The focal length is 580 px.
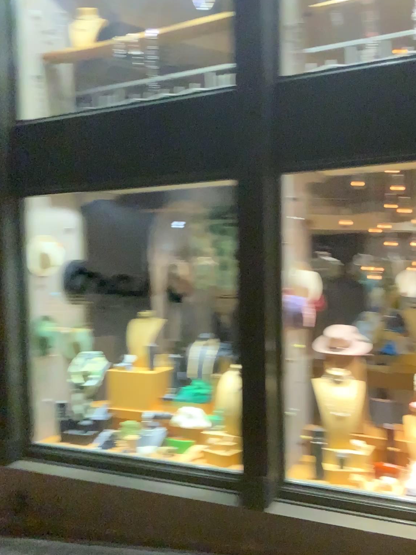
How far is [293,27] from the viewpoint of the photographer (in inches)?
134

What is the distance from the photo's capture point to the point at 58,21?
14.8ft

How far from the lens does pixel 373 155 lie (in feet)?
10.2

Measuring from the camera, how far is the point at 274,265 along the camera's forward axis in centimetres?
326

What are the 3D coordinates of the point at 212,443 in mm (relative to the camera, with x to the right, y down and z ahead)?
(28, 1162, 4056)

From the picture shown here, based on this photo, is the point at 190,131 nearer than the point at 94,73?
Yes

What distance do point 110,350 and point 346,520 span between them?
2471 mm

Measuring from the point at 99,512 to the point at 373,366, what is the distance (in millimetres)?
2025

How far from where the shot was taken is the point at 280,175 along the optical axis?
3285 millimetres

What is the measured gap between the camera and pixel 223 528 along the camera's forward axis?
3395 mm

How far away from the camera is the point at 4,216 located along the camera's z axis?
4.21 meters

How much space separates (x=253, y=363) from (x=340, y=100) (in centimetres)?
153

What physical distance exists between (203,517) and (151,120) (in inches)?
97.4

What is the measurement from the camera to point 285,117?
3285 mm

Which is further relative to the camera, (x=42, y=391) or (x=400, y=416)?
(x=42, y=391)

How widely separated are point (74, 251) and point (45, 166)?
772 mm

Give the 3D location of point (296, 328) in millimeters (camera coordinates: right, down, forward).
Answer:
(524, 300, 3429)

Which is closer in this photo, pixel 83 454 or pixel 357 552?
pixel 357 552

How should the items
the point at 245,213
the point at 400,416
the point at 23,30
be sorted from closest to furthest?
the point at 245,213 < the point at 400,416 < the point at 23,30

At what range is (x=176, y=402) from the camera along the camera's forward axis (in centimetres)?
457

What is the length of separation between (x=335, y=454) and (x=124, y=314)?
224cm

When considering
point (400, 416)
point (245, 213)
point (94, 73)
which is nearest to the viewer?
point (245, 213)

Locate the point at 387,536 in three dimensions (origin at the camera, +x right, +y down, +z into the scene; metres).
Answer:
(0.92, 1.33, 2.97)
